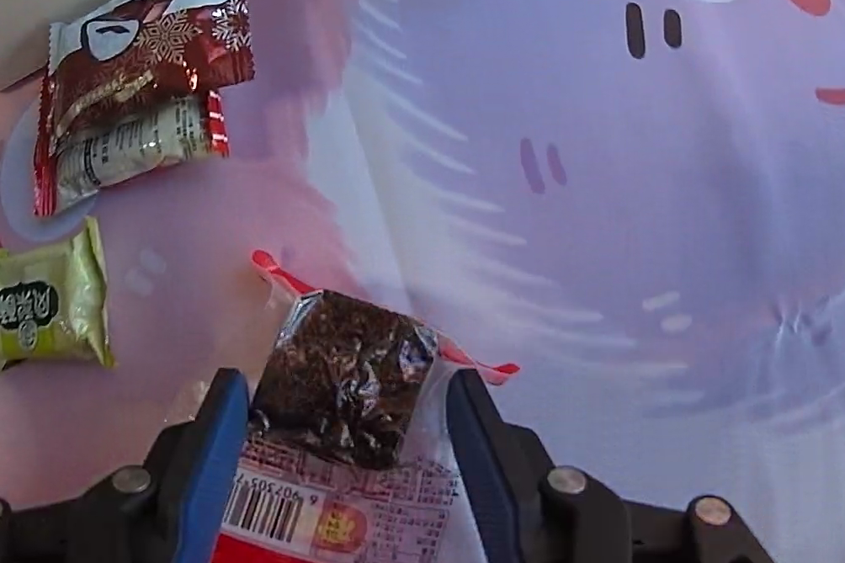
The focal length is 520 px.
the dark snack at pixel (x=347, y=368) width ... 1.5 in
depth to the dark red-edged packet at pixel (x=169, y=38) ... 5.3 in
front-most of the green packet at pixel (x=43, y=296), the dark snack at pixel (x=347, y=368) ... the dark snack
